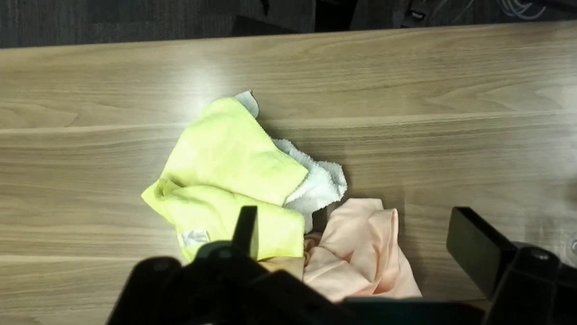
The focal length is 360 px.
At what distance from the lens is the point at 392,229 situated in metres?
0.377

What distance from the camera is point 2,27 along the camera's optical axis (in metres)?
1.312

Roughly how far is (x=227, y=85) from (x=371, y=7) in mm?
919

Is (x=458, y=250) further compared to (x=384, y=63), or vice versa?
(x=384, y=63)

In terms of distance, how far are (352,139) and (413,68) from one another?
114 millimetres

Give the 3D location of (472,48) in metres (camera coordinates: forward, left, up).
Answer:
(0.442, -0.226, 0.140)

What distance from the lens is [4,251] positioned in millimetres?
483

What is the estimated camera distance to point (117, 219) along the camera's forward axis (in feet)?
1.547

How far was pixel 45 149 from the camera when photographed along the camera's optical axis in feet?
1.571

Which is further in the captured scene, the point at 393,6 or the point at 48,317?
the point at 393,6

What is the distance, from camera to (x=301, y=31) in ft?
3.941

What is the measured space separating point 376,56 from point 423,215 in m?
0.207

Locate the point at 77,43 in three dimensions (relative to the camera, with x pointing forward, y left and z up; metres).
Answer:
(1.285, 0.757, 0.427)

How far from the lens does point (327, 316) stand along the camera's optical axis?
0.080m

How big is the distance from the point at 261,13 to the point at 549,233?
3.480 feet

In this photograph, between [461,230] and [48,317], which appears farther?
[48,317]

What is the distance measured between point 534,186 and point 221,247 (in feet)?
1.495

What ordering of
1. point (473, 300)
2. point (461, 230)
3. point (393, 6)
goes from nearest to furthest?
1. point (461, 230)
2. point (473, 300)
3. point (393, 6)

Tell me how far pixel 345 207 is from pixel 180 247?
0.727ft

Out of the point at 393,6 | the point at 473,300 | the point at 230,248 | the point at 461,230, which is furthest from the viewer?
the point at 393,6

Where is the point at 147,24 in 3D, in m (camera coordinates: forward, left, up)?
(1.257, 0.492, 0.483)

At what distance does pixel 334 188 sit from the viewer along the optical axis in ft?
1.287

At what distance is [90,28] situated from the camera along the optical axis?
1280mm
